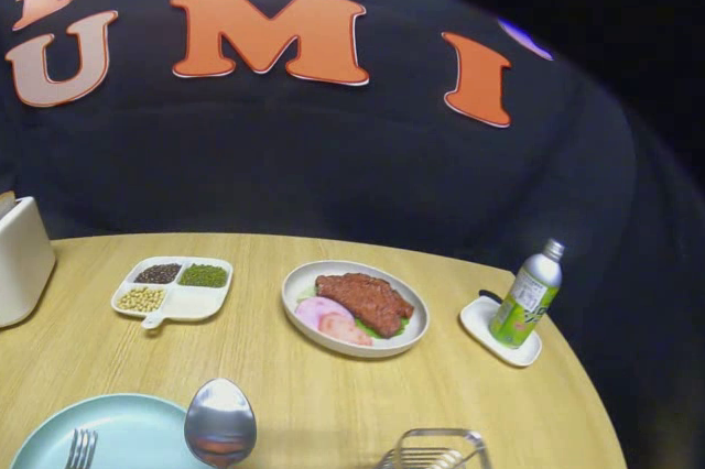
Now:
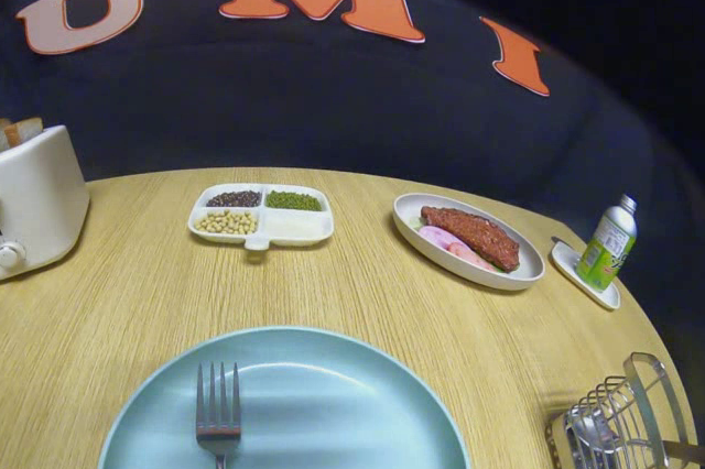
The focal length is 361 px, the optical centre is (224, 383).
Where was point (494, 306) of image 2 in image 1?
[351, 374]
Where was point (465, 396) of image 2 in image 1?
[276, 453]
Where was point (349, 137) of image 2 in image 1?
[289, 200]
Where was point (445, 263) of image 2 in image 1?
[311, 336]
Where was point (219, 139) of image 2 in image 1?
[174, 203]
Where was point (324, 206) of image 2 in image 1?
[226, 281]
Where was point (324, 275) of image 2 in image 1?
[200, 348]
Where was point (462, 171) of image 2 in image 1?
[402, 227]
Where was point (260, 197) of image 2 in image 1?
[178, 272]
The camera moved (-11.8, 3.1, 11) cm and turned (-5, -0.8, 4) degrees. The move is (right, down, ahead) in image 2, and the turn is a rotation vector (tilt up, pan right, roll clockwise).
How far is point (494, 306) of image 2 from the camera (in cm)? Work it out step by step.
Same point in image 1: (351, 374)
Lens distortion: too large to triangulate
Depth by eye ~ 27.3 cm
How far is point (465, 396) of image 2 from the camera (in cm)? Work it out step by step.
Same point in image 1: (276, 453)
Lens distortion: too large to triangulate
Depth by eye ~ 22.0 cm
